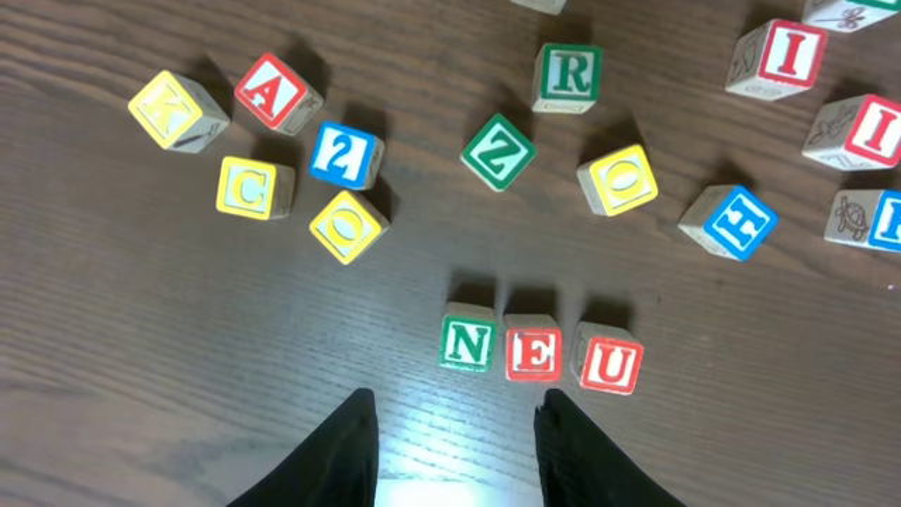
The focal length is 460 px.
how much to nudge the hand left or right for the block located at 176,111
[centimeters]

14.6 cm to the left

how about the block located at 176,111, up or down from the tool axis in the gripper cam?

Up

What move in the plane normal to the approach direction makes the tool tip face the yellow-faced cube located at 617,182 head-on? [centimeters]

8.6 cm to the right, then 0.0 cm up

How far is it, along the gripper's heading, from the fingertips to the block located at 176,111? [centimeters]

17.7 cm

What is the forward (approach-axis) distance from the jaw tips to the yellow-faced cube located at 617,182? [centimeters]

16.2 cm

